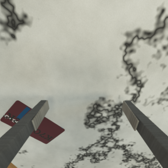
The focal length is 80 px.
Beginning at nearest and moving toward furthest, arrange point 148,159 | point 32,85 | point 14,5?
point 14,5 < point 32,85 < point 148,159

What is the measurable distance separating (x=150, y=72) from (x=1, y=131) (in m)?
0.241

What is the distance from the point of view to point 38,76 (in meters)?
0.104

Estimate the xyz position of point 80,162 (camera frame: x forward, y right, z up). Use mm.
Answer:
(188, -7, -175)

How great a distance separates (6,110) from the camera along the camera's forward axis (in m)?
0.126

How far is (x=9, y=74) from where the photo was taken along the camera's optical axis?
103 mm

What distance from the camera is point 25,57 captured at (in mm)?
95

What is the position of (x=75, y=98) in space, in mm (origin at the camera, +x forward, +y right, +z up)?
(118, -12, -21)

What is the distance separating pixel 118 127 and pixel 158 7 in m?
0.159

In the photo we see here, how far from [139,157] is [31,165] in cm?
23.7

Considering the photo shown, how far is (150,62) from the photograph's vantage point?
97 millimetres

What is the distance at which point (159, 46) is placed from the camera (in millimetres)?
89

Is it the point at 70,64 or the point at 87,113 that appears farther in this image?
the point at 87,113

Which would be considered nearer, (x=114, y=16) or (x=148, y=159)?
(x=114, y=16)

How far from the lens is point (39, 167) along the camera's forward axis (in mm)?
195

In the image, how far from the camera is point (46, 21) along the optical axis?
0.267 feet
